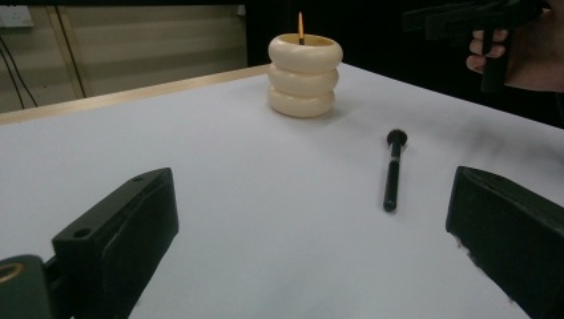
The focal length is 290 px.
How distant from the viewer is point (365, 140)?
0.37 meters

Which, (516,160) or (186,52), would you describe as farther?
(186,52)

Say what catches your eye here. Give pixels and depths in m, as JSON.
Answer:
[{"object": "holder", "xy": [305, 76], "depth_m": 0.379}, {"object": "black brush", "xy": [393, 173], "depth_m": 0.297}]

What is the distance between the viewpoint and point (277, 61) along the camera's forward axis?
1.250 ft

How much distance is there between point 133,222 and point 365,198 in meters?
0.24

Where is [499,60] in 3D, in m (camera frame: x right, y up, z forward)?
(0.250, 0.115, 0.329)

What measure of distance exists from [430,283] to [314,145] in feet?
0.64

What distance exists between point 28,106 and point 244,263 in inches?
57.75

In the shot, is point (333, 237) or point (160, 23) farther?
point (160, 23)

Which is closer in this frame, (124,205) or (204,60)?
(124,205)

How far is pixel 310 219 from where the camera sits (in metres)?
0.25

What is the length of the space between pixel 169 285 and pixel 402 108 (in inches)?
16.94

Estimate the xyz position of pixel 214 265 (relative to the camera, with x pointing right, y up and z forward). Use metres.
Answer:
(-0.047, -0.074, 0.203)

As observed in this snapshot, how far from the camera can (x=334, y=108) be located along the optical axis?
455mm

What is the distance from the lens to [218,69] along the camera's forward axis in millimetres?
1798

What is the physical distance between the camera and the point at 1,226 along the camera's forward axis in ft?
0.71

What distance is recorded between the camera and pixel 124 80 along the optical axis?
1434 millimetres

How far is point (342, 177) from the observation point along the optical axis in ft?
0.99
